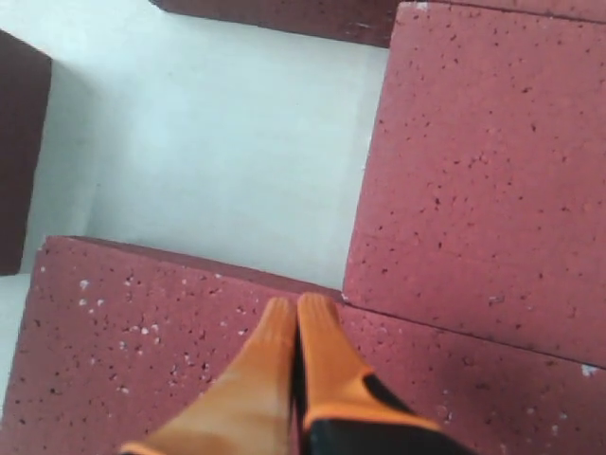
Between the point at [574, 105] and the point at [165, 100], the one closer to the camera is the point at [574, 105].
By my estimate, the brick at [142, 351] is 185 mm from the camera.
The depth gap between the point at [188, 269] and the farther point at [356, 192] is 40 mm.
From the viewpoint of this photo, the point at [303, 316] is 103 mm away.
